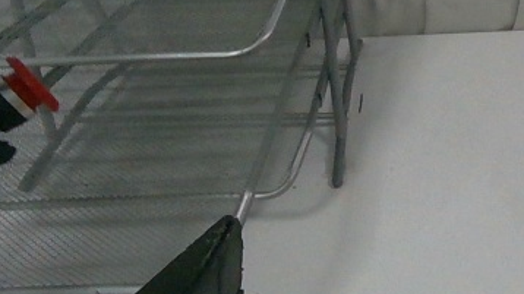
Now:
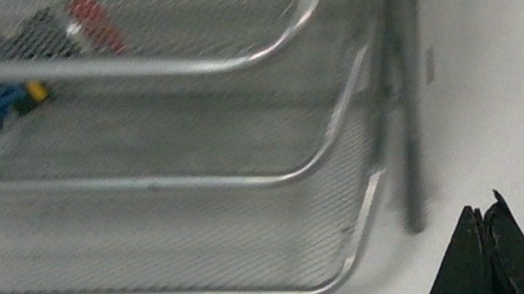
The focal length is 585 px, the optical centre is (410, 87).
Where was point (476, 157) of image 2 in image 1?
[383, 153]
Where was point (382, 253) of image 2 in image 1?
[315, 201]
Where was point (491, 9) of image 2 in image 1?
[410, 73]
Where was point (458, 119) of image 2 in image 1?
[376, 134]
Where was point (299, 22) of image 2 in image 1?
[262, 36]
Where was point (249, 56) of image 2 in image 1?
[238, 49]
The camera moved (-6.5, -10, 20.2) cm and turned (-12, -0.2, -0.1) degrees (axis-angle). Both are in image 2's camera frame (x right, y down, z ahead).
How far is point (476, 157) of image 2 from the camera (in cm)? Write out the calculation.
Same point in image 1: (383, 153)
Lens distortion: small
With the camera's turn undone = (383, 153) rotated by (12, 0.2, 0.1) degrees = (385, 30)
Shift in y = 30 - 157 = -127 px
Pixels from centre = 30 - 87 = -57 px
Depth = (focal length * move down - pixels from centre * move ahead) / shift = (585 * (-10) - (-57) * 20.2) / (-127) = (-5850 - (-1151.4)) / (-127) = -4698.6 / (-127) = 37.0 cm
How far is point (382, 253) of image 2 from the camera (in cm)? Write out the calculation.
Same point in image 1: (315, 201)
Lens distortion: small
With the camera's turn undone = (315, 201) rotated by (12, 0.2, 0.1) degrees = (319, 77)
Shift in y = 77 - 253 = -176 px
Pixels from centre = 77 - 87 = -10 px
Depth = (focal length * move down - pixels from centre * move ahead) / shift = (585 * (-10) - (-10) * 20.2) / (-176) = (-5850 - (-202)) / (-176) = -5648 / (-176) = 32.1 cm
